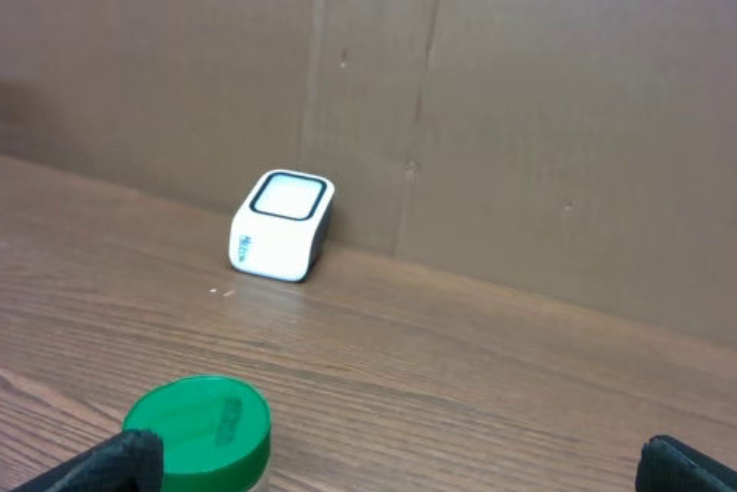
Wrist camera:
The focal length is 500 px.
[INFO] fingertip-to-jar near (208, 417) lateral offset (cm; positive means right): -9.2
